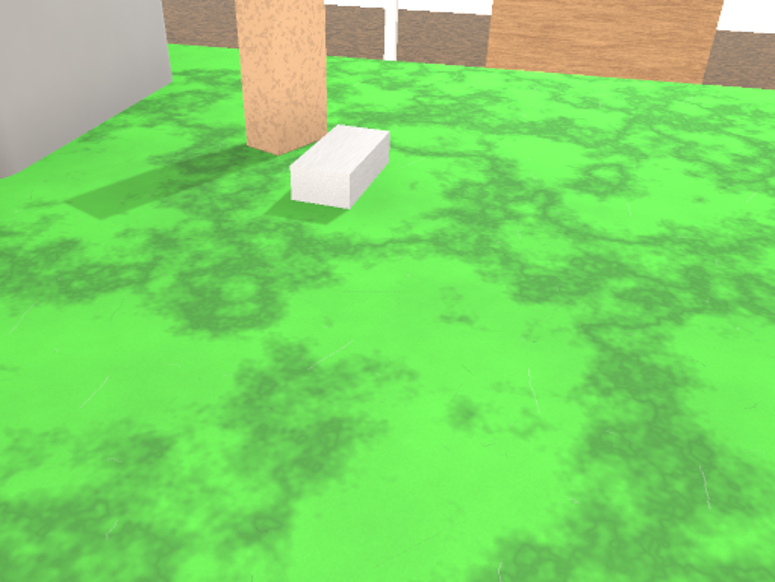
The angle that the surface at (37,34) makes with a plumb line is 0°.
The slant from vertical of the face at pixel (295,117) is 0°.
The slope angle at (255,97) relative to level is 90°.
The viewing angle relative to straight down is 58°.
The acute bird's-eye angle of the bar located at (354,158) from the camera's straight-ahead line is 16°.
